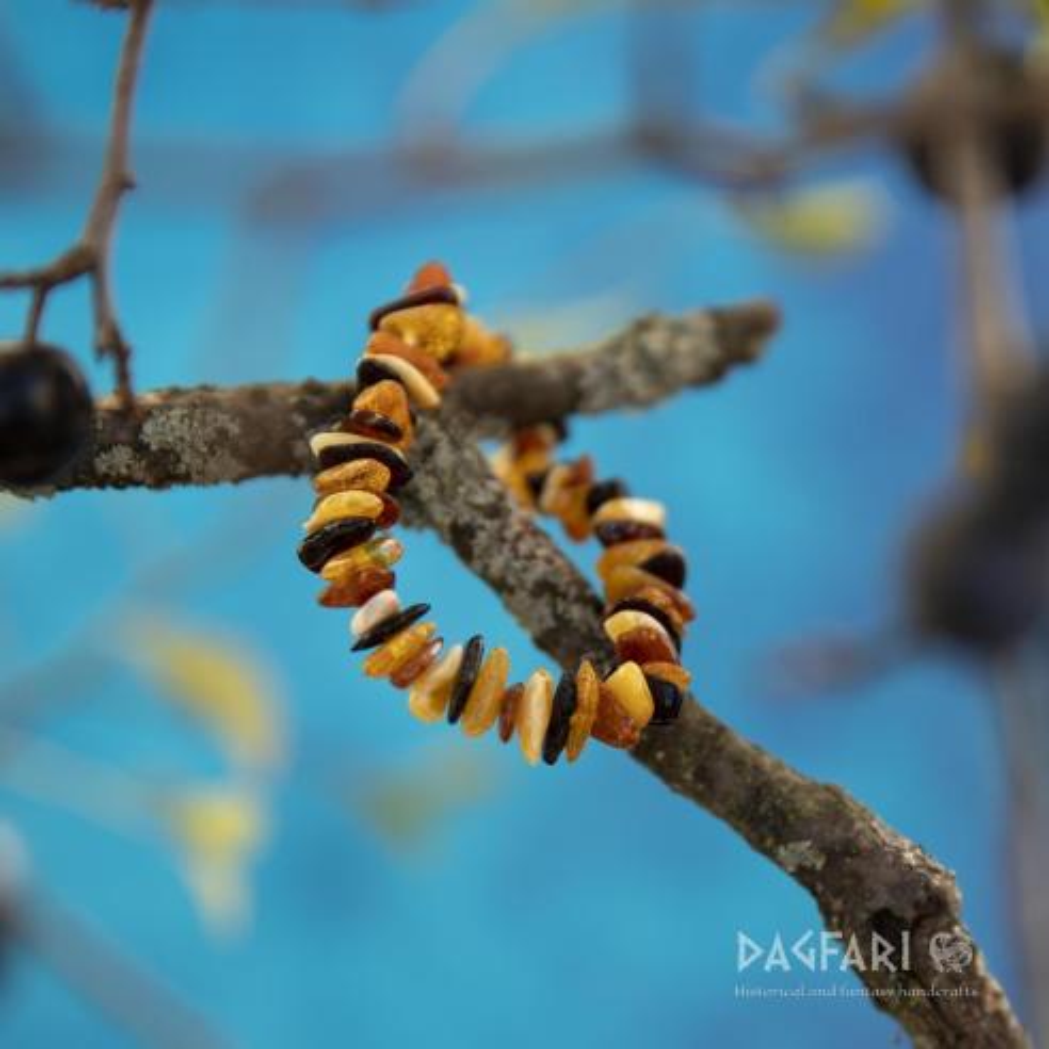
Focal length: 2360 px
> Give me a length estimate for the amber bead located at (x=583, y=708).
around 1.1 centimetres
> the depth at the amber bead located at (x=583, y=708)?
around 25.1 centimetres
